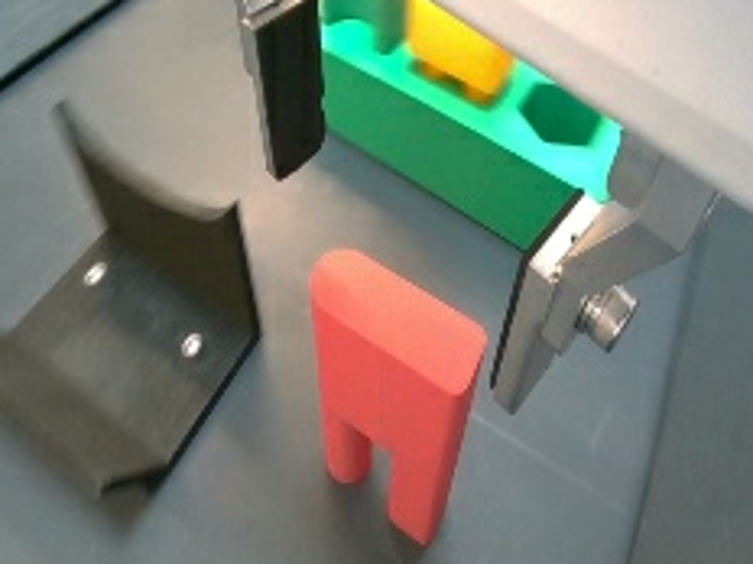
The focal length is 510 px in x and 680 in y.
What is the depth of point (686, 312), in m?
0.29
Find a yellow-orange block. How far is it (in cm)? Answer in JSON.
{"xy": [446, 47], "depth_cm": 29.9}
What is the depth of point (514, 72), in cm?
32.6
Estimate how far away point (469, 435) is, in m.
0.26
